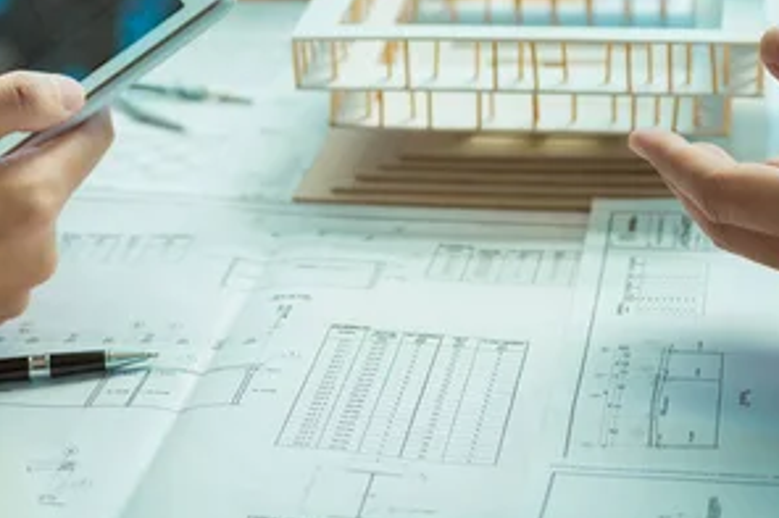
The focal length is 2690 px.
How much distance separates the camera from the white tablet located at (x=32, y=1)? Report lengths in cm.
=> 112.1 cm
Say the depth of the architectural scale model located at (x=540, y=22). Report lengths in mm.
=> 1200 mm
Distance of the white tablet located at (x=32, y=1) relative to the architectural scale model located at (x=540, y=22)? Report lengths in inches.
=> 9.0 in
